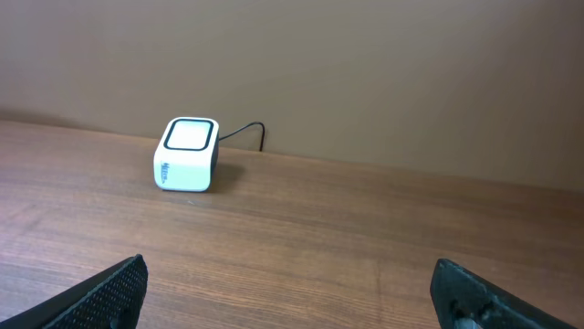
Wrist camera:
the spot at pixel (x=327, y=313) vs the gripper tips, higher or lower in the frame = lower
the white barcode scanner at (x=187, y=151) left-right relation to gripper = left
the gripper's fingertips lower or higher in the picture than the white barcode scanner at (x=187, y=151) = lower
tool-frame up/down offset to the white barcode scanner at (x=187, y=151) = 106 mm down
